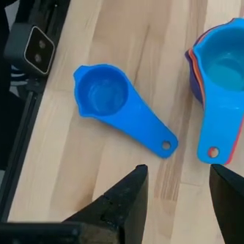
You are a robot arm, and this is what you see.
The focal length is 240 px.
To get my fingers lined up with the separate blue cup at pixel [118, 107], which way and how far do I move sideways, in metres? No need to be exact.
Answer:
I'd say 0.05 m left.
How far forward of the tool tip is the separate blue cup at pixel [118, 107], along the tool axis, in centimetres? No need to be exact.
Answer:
That'd be 16 cm.
